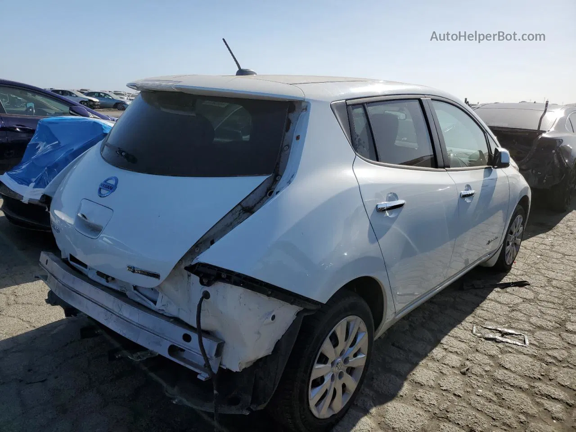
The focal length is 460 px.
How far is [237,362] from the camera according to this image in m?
1.96

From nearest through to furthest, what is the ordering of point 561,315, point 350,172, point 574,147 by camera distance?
point 350,172, point 561,315, point 574,147

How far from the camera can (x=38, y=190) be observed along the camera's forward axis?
4.29m

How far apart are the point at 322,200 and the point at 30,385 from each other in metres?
2.05

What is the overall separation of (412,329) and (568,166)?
4.81 m

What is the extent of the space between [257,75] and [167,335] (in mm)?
1689

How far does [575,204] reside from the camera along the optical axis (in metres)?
8.15

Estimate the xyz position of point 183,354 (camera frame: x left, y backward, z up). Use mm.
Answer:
(458, -2012, -607)

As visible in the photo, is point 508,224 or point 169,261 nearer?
point 169,261

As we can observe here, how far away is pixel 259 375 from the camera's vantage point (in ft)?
6.81

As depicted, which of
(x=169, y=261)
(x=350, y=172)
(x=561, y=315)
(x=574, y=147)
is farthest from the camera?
(x=574, y=147)

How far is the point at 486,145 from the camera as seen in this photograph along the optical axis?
156 inches

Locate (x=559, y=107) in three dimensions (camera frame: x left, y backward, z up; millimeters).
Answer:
(-4635, -7863, 1850)

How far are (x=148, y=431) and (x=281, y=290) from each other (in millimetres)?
1158

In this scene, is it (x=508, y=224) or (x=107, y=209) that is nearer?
(x=107, y=209)

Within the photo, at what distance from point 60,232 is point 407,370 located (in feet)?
7.69

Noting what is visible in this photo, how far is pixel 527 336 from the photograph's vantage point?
11.8ft

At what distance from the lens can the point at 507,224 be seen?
4336mm

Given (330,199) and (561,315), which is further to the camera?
(561,315)

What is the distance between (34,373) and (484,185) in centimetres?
344

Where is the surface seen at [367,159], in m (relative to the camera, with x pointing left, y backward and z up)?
(-0.44, -2.56, 0.32)

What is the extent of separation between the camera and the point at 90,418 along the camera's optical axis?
2471 millimetres

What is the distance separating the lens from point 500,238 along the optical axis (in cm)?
424
